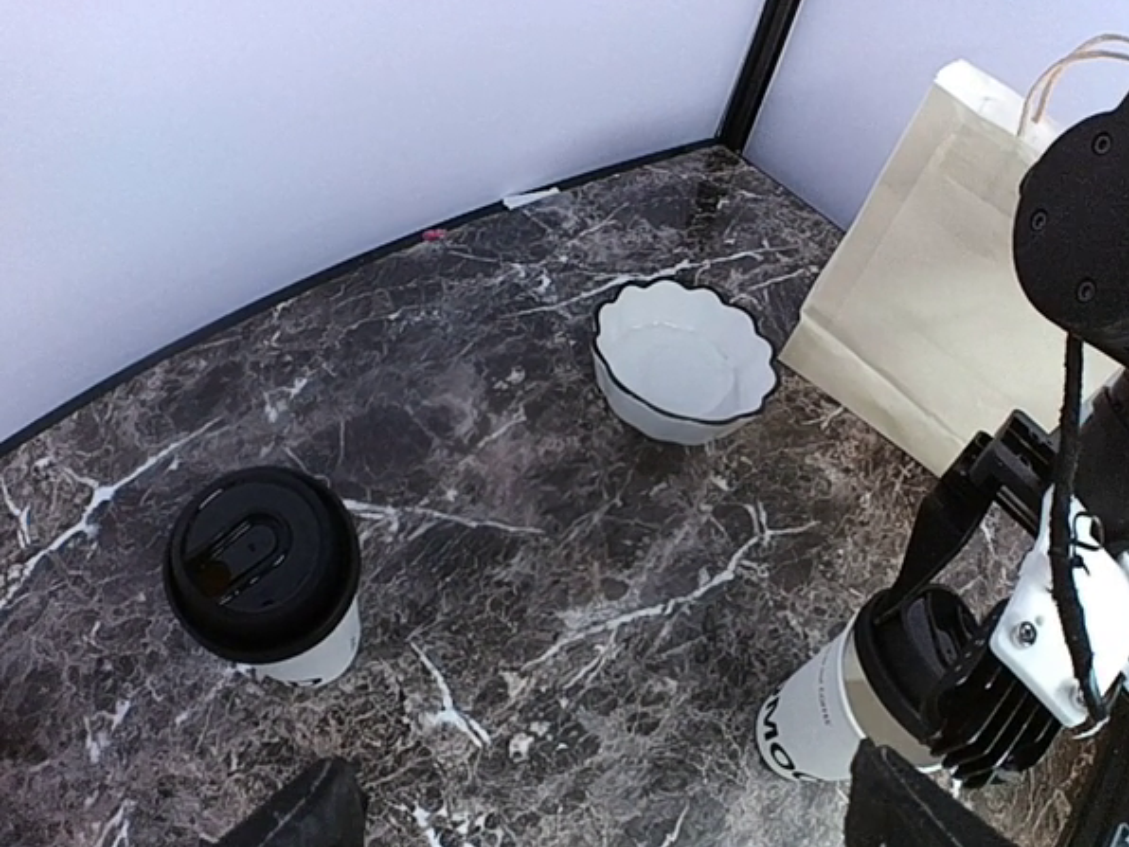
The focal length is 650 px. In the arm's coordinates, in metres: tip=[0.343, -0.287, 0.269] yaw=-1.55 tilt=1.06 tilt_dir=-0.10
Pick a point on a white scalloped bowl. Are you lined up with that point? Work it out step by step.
White scalloped bowl: at (684, 368)
Where the gripper would land, going straight down: (505, 841)
Offset right in the picture ~ 0.117 m
Offset up in the picture ~ 0.329 m
Picture right, in the arm's axes = (cos(yaw), sin(yaw)) = (cos(-1.55), sin(-1.55)) = (0.021, -1.000)
Picture up, in the arm's axes = (-sin(yaw), cos(yaw)) = (1.000, 0.021)
Move = offset right * picture right + offset up * picture up = 0.117 * (0.021, -1.000) + 0.329 * (1.000, 0.021) = (0.331, -0.110) m
New position = tip + move = (0.343, -0.287) + (0.331, -0.110) = (0.674, -0.397) m
Length of the move = sqrt(0.331**2 + (-0.110)**2) = 0.349 m
Lined up (within 0.02 m)? 0.349 >= 0.02, so no
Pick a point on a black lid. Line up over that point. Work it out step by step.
Black lid: at (262, 561)
Where the gripper would land, going straight down: (505, 841)
Offset right in the picture ~ -0.111 m
Offset up in the picture ~ 0.094 m
Picture right, in the arm's axes = (cos(yaw), sin(yaw)) = (cos(-1.55), sin(-1.55)) = (0.021, -1.000)
Picture up, in the arm's axes = (-sin(yaw), cos(yaw)) = (1.000, 0.021)
Move = offset right * picture right + offset up * picture up = -0.111 * (0.021, -1.000) + 0.094 * (1.000, 0.021) = (0.092, 0.113) m
New position = tip + move = (0.343, -0.287) + (0.092, 0.113) = (0.435, -0.174) m
Length of the move = sqrt(0.092**2 + 0.113**2) = 0.146 m
Lined up before moving (within 0.02 m)? 0.146 >= 0.02, so no
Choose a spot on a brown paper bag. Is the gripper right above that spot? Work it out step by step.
Brown paper bag: at (919, 330)
Where the gripper would land, going straight down: (505, 841)
Offset right in the picture ~ 0.267 m
Offset up in the picture ~ 0.307 m
Picture right, in the arm's axes = (cos(yaw), sin(yaw)) = (cos(-1.55), sin(-1.55)) = (0.021, -1.000)
Picture up, in the arm's axes = (-sin(yaw), cos(yaw)) = (1.000, 0.021)
Move = offset right * picture right + offset up * picture up = 0.267 * (0.021, -1.000) + 0.307 * (1.000, 0.021) = (0.313, -0.261) m
New position = tip + move = (0.343, -0.287) + (0.313, -0.261) = (0.656, -0.548) m
Length of the move = sqrt(0.313**2 + (-0.261)**2) = 0.408 m
Lined up (within 0.02 m)? 0.408 >= 0.02, so no
